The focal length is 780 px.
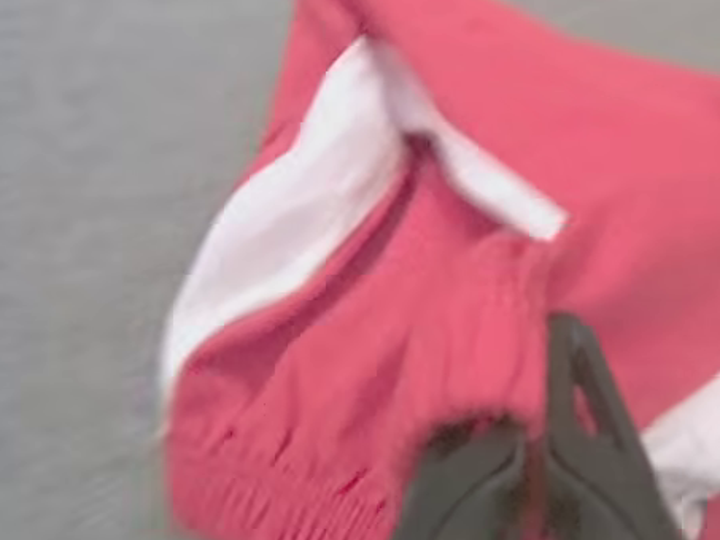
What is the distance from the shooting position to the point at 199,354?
177 millimetres

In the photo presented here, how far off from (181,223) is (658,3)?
22.5 centimetres

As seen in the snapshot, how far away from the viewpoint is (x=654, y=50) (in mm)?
302

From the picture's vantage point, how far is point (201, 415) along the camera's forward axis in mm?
174

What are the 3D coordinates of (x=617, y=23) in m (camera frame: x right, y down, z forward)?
(0.105, -0.103, 0.307)

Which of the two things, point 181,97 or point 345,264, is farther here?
point 181,97

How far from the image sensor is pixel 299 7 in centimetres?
23.8

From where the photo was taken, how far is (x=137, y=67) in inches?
10.20

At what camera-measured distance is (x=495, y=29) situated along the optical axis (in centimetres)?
21.3

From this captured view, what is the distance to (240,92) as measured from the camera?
25.9cm

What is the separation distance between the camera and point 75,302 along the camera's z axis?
215mm

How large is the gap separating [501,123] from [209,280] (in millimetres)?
77

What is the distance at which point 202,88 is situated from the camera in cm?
25.7

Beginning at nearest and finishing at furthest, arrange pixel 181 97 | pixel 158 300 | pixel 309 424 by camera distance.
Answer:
pixel 309 424
pixel 158 300
pixel 181 97

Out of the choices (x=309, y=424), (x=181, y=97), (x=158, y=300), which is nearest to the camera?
(x=309, y=424)

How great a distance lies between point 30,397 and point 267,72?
123mm

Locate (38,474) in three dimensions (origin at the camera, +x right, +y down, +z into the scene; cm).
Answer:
(-7.1, 4.6, 19.3)

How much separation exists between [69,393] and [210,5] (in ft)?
0.468

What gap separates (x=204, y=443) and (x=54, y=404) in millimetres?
49

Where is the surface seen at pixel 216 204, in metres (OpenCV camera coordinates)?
(-0.039, -0.019, 0.235)

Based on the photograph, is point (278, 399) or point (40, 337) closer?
point (278, 399)

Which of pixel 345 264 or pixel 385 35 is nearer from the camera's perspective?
pixel 345 264

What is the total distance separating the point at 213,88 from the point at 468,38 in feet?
0.291
